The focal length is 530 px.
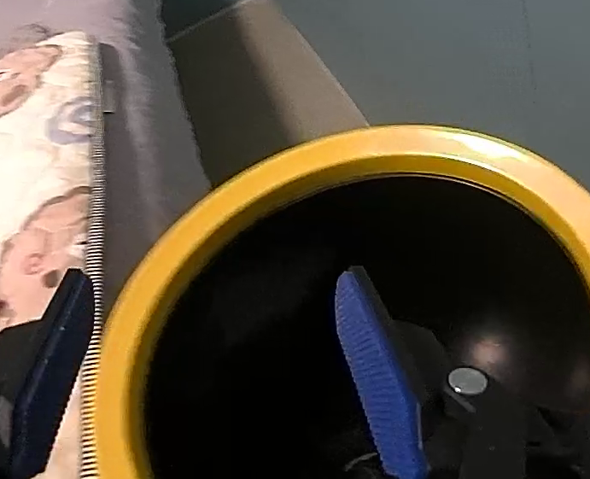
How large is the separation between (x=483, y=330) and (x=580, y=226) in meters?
0.096

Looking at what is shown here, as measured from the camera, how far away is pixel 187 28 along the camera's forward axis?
1723 mm

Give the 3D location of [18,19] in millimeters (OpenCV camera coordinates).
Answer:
(-641, -501, 1022)

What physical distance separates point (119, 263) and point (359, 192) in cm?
20.4

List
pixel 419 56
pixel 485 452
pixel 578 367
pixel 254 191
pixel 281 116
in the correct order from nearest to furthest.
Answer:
pixel 485 452 → pixel 578 367 → pixel 254 191 → pixel 419 56 → pixel 281 116

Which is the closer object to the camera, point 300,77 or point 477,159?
point 477,159

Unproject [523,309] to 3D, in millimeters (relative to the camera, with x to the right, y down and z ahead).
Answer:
(130, 44, 278)

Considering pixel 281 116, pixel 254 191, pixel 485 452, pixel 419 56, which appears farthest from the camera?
pixel 281 116

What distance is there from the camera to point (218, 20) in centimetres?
169.0

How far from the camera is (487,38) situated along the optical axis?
0.402 meters

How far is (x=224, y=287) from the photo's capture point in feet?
1.057

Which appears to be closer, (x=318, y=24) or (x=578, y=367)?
(x=578, y=367)

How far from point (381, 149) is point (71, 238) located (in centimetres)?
25.8

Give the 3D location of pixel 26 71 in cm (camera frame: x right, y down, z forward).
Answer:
(-37.3, -22.7, 63.7)

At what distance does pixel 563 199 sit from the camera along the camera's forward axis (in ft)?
0.787

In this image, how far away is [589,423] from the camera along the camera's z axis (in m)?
0.086

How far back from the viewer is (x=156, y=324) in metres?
0.290

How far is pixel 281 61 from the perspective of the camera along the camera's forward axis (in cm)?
140.7

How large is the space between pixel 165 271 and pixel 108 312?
0.296 ft

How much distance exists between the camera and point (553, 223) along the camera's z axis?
247mm

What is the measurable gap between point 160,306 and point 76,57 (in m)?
0.491

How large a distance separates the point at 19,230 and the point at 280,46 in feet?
3.900

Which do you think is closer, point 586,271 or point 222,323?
point 586,271
